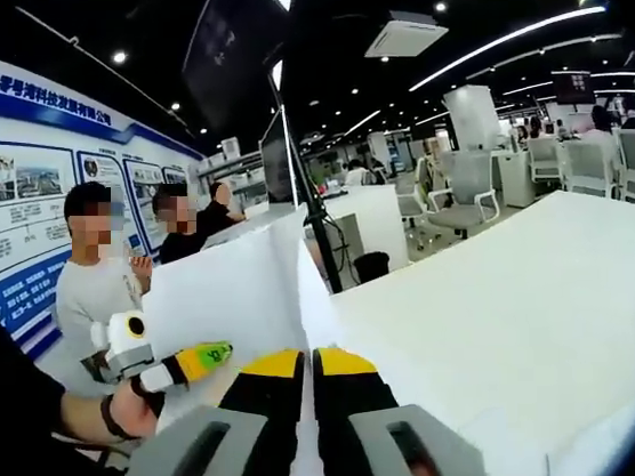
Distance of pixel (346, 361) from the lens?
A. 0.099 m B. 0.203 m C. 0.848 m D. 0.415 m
A
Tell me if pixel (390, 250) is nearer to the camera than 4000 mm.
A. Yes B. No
A
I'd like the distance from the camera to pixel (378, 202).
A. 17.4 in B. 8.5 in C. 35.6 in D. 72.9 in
D
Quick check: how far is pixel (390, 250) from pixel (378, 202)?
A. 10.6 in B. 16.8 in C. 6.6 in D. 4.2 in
B
